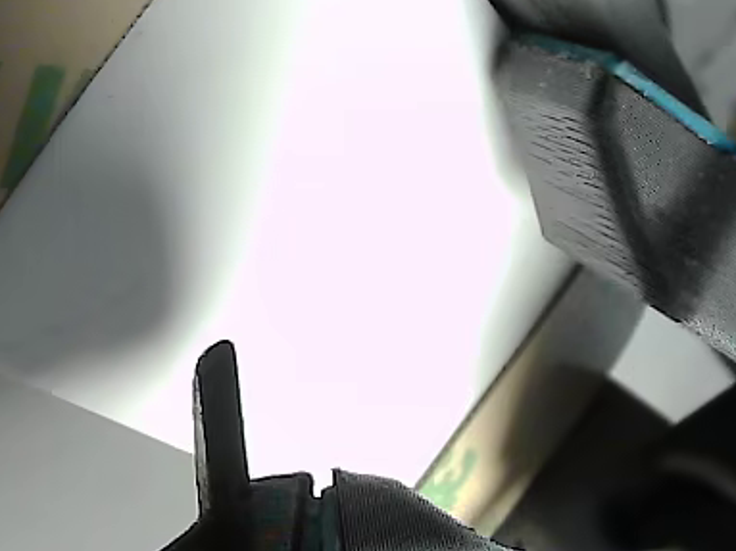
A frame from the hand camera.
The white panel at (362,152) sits 14.8cm from the camera.
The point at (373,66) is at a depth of 14.1cm.
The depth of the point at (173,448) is 15.3cm.
